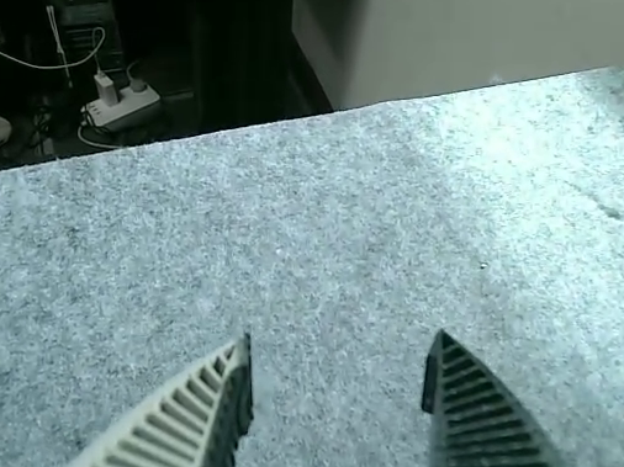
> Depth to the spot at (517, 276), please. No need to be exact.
About 28 centimeters.
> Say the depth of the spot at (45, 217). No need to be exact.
About 25 centimeters.
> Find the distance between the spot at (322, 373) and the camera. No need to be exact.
About 23 centimeters.
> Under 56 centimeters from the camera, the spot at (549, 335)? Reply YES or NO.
YES.
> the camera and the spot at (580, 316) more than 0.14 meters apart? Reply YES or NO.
YES.
